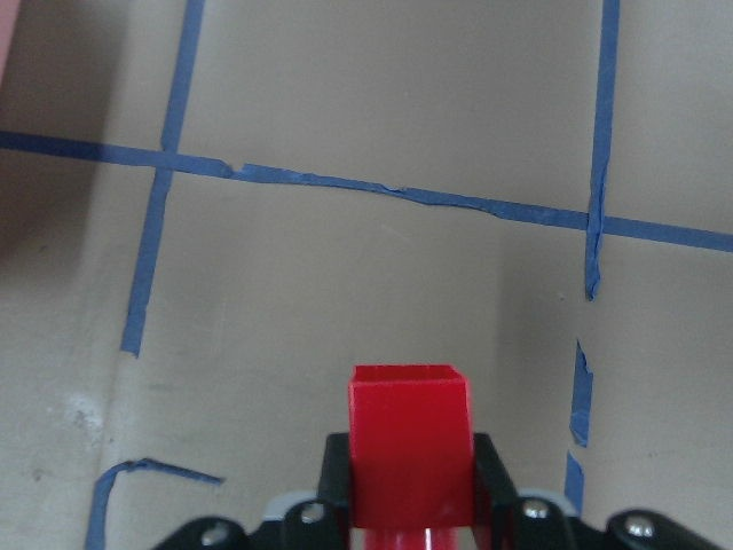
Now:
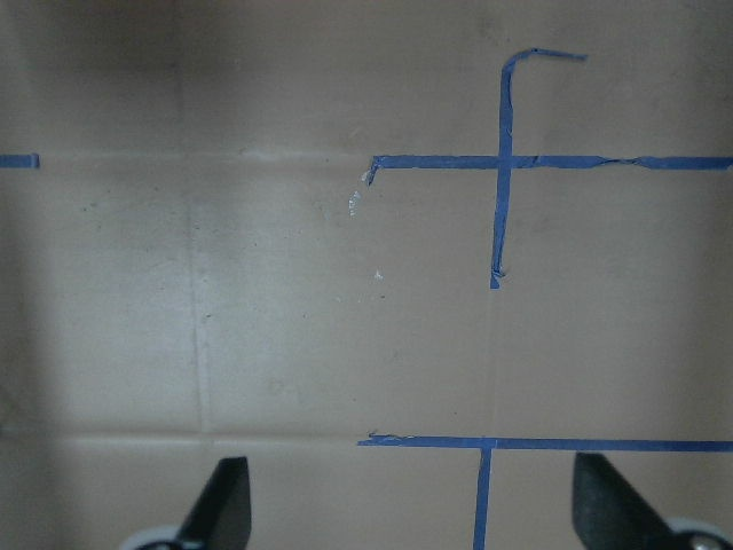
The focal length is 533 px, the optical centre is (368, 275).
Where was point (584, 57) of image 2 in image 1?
[220, 479]
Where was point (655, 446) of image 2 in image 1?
out of view
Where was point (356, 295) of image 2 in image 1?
out of view
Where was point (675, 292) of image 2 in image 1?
out of view
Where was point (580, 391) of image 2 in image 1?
out of view
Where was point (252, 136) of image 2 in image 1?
out of view
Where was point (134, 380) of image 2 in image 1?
out of view
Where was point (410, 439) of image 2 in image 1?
out of view
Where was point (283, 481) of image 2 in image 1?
out of view
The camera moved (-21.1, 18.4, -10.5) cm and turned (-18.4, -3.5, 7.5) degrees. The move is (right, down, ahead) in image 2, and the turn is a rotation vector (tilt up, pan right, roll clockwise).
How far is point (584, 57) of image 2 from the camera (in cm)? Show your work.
Same point in image 1: (220, 479)
Lens distortion: small
With the camera's turn undone = (220, 479) rotated by (18.4, 3.5, -7.5) degrees = (278, 311)
Shift in x = 278 - 584 = -306 px
Pixels from centre = 278 - 368 = -90 px
Depth = (focal length · move right - pixels from centre · move ahead) / shift = (533 · (-21.1) - (-90) · (-10.5)) / (-306) = (-11246.3 - 945) / (-306) = -12191.3 / (-306) = 39.8 cm
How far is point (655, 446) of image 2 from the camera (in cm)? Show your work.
Same point in image 1: out of view, so can't triangulate
Depth ≈ 46.6 cm
